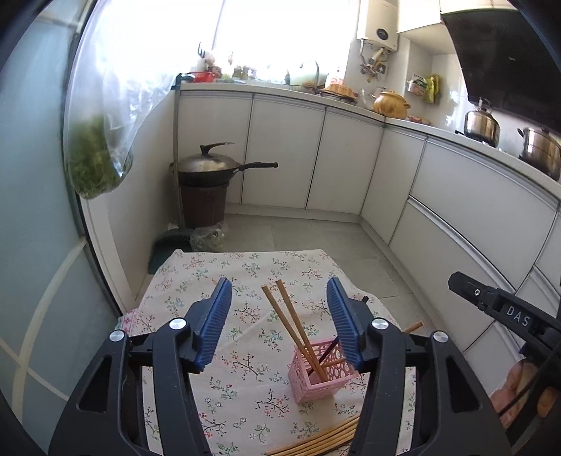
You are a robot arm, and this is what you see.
Depth estimate for point column 320, row 239, please. Measure in inches. Answer in a sentence.
=> The distance between the camera and point column 320, row 239 comes out to 49.2 inches.
Depth estimate for the floral tablecloth at pixel column 245, row 274, please. Measure in inches. Answer in a sentence.
=> The distance between the camera and the floral tablecloth at pixel column 245, row 274 comes out to 20.5 inches.
Depth estimate for point column 363, row 141, please. Measure in inches. Answer in a sentence.
=> The distance between the camera and point column 363, row 141 comes out to 45.8 inches.
Depth estimate for point column 222, row 49, please. Measure in inches. Answer in a sentence.
=> The distance between the camera and point column 222, row 49 comes out to 47.9 inches.
Depth estimate for point column 316, row 232, please. Measure in inches. Answer in a sentence.
=> The distance between the camera and point column 316, row 232 comes out to 51.7 inches.
Depth estimate for point column 399, row 119, please. Measure in inches. Answer in a sentence.
=> The distance between the camera and point column 399, row 119 comes out to 37.4 inches.
What distance separates point column 183, row 135 from the camera (inches)? Answer in a sentence.
=> Point column 183, row 135 is at a depth of 39.4 inches.
